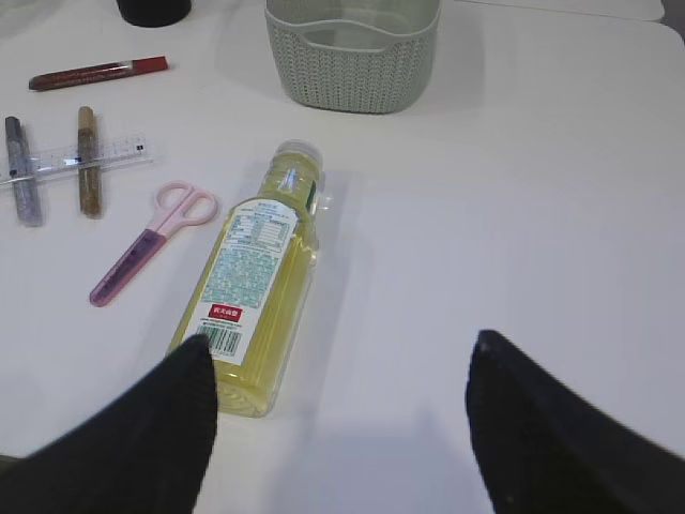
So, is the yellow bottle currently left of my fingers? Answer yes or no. Yes
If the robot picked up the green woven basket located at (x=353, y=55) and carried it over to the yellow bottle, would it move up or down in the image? Down
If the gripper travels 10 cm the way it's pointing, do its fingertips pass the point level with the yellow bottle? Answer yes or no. No
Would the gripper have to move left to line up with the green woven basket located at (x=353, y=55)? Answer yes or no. No
